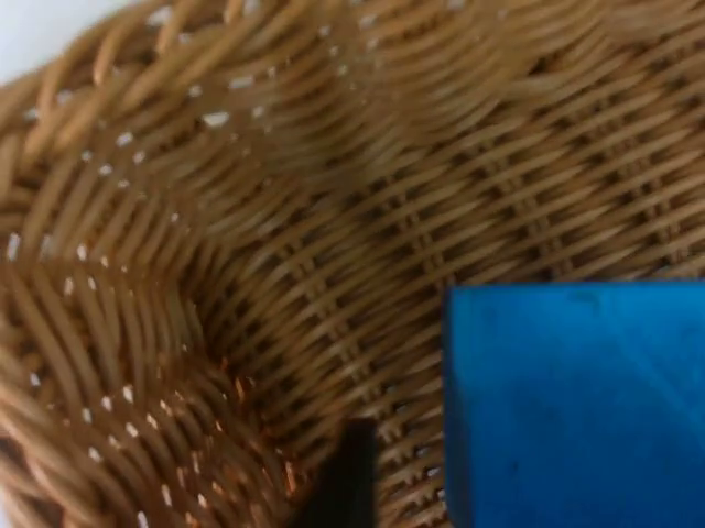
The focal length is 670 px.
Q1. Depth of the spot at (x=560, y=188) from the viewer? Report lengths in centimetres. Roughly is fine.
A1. 16 cm.

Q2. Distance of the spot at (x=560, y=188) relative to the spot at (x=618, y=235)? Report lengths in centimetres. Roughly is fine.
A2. 2 cm.

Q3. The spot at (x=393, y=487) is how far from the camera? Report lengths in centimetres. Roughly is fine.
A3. 16 cm.

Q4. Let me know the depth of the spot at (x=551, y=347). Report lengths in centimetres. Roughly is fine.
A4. 10 cm.

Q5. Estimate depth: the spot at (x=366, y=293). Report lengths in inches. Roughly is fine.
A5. 6 in.

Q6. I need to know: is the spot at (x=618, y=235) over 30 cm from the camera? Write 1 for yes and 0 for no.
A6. 0

